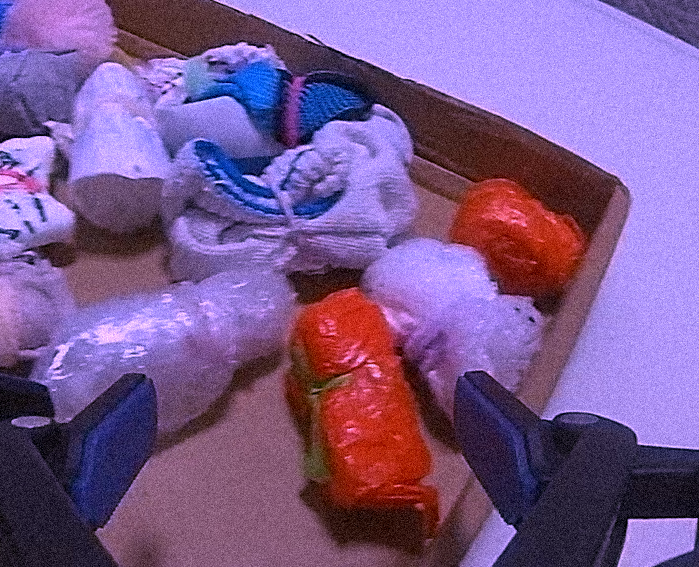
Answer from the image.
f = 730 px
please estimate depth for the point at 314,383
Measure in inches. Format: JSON {"estimate_in": 8.7}
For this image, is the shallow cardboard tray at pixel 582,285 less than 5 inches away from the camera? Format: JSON {"estimate": false}
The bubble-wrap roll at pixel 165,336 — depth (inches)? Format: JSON {"estimate_in": 8.3}
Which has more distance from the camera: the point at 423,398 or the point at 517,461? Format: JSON {"estimate": "point at 423,398"}
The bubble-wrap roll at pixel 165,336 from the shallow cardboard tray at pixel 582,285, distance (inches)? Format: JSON {"estimate_in": 5.3}
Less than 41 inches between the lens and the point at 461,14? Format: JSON {"estimate": true}
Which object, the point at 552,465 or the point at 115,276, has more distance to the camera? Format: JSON {"estimate": "point at 115,276"}
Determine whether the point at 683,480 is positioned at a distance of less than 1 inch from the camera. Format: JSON {"estimate": false}
